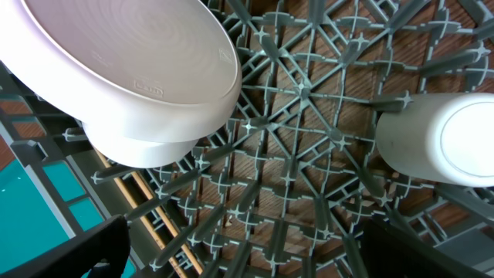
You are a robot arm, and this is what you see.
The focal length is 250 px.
finger-to-rack at 309,93 gap:
20 cm
in-plane offset from the tool axis to the bowl at 132,70:
7 cm left / 5 cm up
Euclidean distance to the cup at 440,139 from fingertips:
14 cm
end effector to the bowl at 132,70 axial:
8 cm
